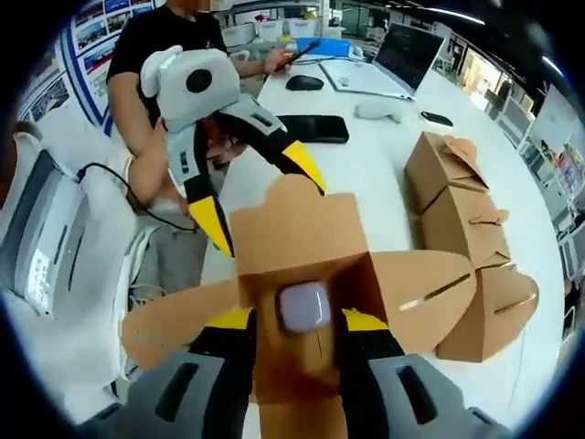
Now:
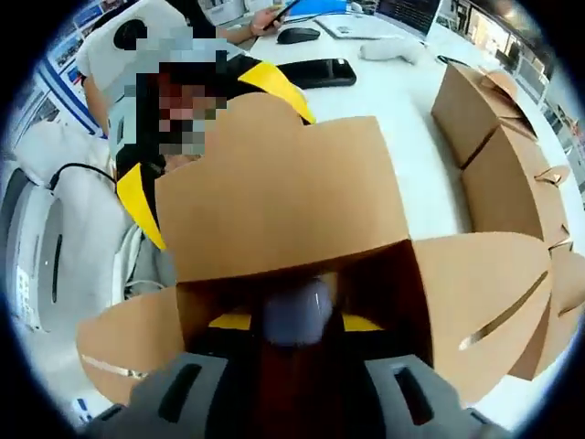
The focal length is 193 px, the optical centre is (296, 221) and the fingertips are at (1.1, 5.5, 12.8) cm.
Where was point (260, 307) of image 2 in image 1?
[276, 299]
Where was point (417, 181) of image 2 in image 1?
[383, 223]
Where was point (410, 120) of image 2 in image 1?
[386, 175]
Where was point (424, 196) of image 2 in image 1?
[387, 234]
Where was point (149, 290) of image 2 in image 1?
[153, 293]
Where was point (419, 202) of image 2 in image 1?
[383, 238]
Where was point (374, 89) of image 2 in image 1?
[362, 146]
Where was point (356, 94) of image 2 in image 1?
[347, 151]
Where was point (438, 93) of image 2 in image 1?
[411, 154]
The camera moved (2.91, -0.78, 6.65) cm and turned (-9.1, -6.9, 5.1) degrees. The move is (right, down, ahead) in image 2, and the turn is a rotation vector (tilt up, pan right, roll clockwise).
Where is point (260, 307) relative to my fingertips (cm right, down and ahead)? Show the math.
In image 1: (276, 299)
Lens distortion: small
Corrected for the turn = (276, 299) rotated by (9.1, 6.9, -5.1) degrees = (305, 265)
Disparity in x = 305 - 260 = 45 px
Pixels from centre = 305 - 296 = 9 px
Depth = (focal length * move right - pixels from centre * move ahead) / disparity = (193 * 2.91 - 9 * 6.65) / 45 = (561.63 - 59.85) / 45 = 501.78 / 45 = 11.2 cm
Right of the camera ≈ -2.3 cm
Down from the camera ≈ 5.4 cm
Offset = (right, down, depth) - fingertips = (-2.3, 5.4, 11.2) - (1.1, 5.5, 12.8) = (-3.4, -0.1, -1.6) cm
Between the fingers? maybe
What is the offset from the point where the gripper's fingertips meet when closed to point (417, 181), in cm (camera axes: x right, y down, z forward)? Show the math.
In image 1: (383, 223)
Lens distortion: too large to triangulate
Estimated depth ≈ 14.9 cm
Right of the camera ≈ 11.1 cm
Down from the camera ≈ -3.6 cm
Offset = (right, down, depth) - fingertips = (11.1, -3.6, 14.9) - (1.1, 5.5, 12.8) = (10.0, -9.1, 2.1) cm
Between the fingers? no
